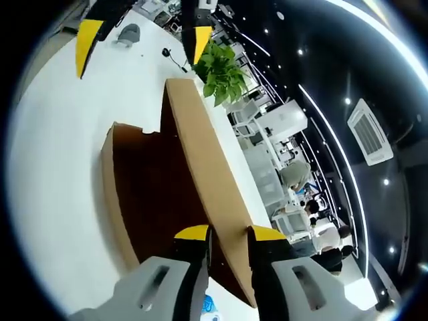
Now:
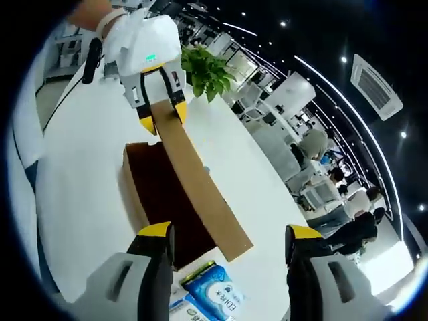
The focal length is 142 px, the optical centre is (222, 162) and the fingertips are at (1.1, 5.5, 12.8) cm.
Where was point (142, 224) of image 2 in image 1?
[112, 226]
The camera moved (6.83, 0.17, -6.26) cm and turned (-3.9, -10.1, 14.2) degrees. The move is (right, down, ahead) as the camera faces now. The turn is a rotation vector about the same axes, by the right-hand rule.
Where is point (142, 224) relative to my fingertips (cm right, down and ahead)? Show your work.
Match in image 1: (112, 226)
Lens distortion: too large to triangulate
Depth ~ 26.0 cm
Right of the camera ~ -18.1 cm
Down from the camera ~ 13.9 cm
From the fingertips = (right, down, depth) - fingertips = (-18.1, 13.9, 26.0) - (1.1, 5.5, 12.8) = (-19.2, 8.4, 13.2) cm
Would closing now pinch that exact spot? no
